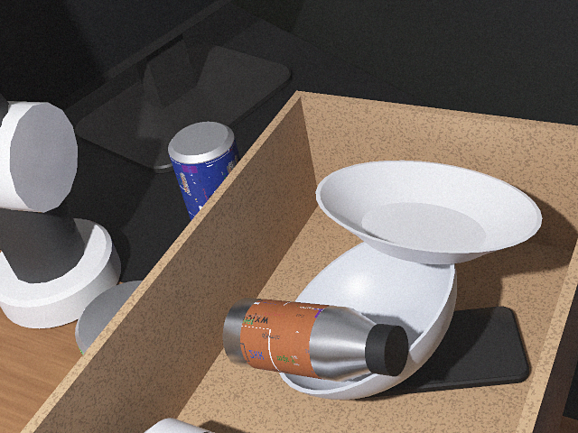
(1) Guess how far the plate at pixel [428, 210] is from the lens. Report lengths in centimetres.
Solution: 57.5 cm
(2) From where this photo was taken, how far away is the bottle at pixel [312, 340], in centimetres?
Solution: 47.5 cm
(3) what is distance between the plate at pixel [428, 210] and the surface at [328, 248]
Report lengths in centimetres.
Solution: 13.4 cm
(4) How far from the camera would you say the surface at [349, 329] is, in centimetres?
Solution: 47.0 cm
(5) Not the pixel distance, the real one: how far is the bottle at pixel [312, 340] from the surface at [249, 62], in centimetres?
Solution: 54.0 cm
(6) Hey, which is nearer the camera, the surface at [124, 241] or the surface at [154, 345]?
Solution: the surface at [154, 345]
